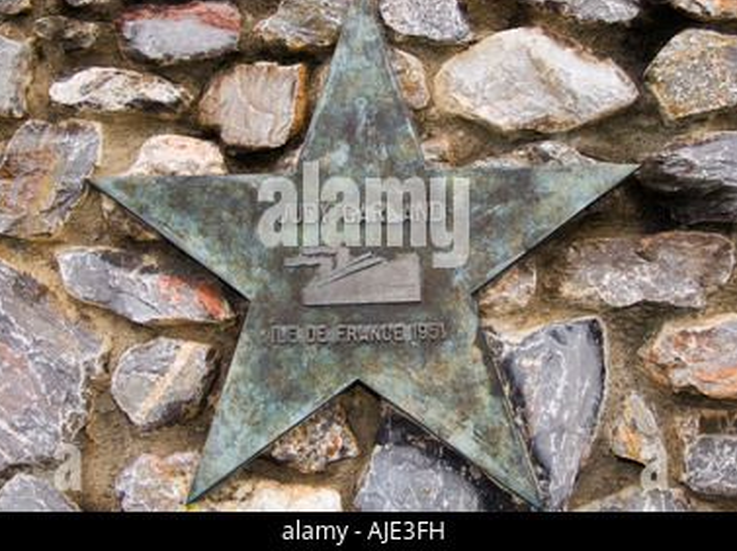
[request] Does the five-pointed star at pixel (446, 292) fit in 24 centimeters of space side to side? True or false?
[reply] False
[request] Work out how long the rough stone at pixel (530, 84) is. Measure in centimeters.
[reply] Around 22.4 centimeters
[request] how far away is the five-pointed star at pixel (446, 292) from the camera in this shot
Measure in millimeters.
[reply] Around 1305 millimeters
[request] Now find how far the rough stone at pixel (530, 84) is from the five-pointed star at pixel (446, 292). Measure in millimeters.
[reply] Around 255 millimeters
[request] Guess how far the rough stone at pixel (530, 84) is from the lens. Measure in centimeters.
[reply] Around 136.4 centimeters
